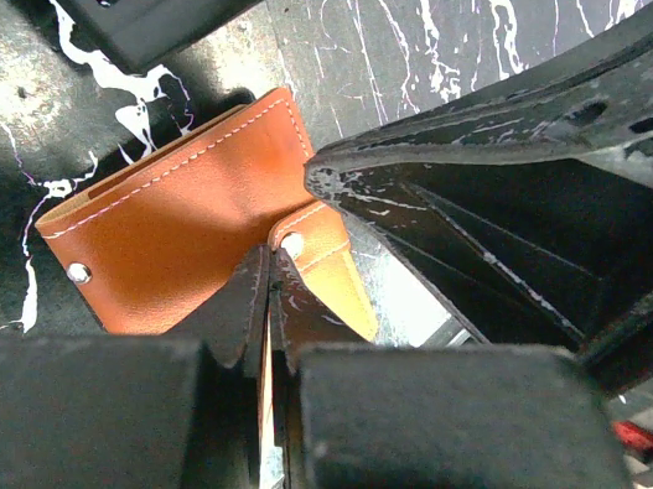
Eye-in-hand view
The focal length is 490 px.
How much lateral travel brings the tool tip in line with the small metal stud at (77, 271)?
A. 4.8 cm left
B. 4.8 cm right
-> A.
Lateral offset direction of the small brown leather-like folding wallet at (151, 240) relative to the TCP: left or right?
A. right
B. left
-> B.
